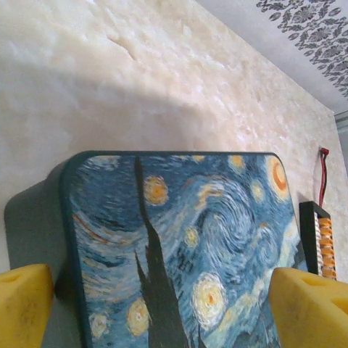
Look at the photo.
Q: Give the along-axis distance from the fingertip plane to the rectangular tin @ (178, 239). Roughly is fine.
A: 3cm from the fingertips.
